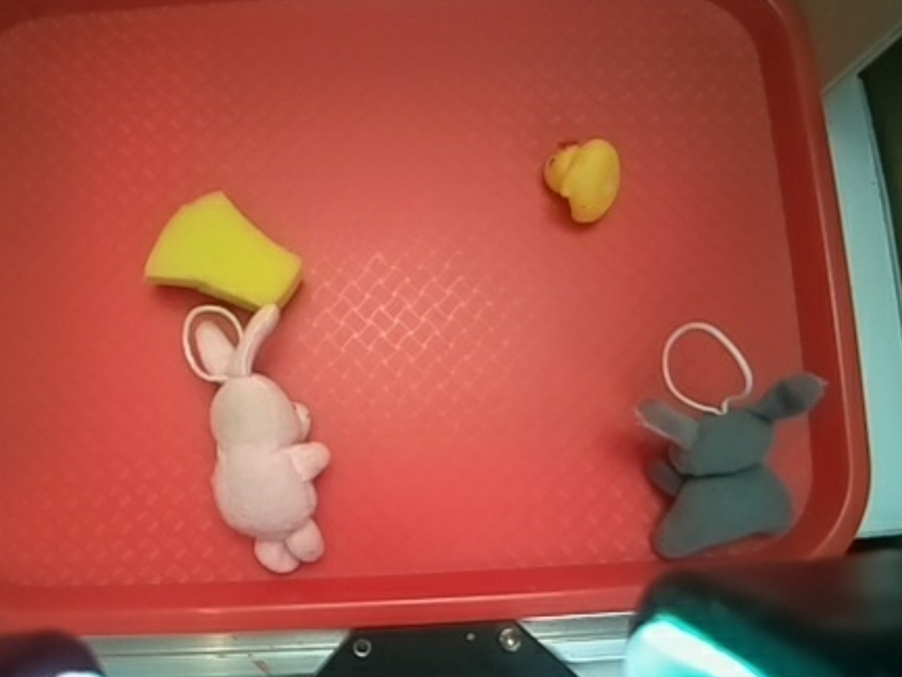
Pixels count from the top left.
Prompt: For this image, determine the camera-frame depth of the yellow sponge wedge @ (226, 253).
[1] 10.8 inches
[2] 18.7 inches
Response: 1

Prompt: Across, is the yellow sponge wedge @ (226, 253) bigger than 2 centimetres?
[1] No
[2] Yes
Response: 2

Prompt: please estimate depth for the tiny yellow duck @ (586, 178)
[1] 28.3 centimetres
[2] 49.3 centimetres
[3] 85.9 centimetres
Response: 1

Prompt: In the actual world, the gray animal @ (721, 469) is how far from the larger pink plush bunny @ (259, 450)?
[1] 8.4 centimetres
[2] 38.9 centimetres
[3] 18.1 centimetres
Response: 3

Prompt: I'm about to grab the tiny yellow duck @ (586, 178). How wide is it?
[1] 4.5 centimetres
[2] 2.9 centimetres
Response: 2

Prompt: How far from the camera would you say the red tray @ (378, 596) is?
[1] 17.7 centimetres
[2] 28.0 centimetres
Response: 2

